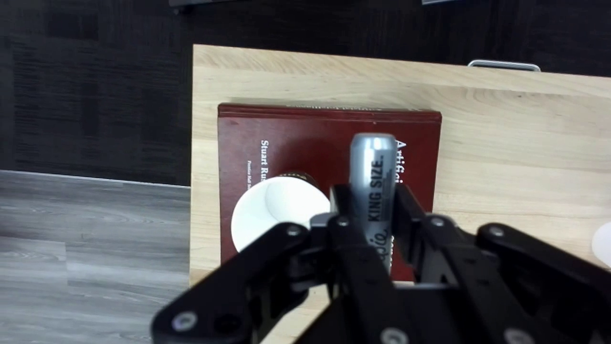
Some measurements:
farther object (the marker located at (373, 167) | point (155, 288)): point (155, 288)
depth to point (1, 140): 1.33 m
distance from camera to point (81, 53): 1.27 m
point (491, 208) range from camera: 0.43 m
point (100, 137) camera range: 1.32 m
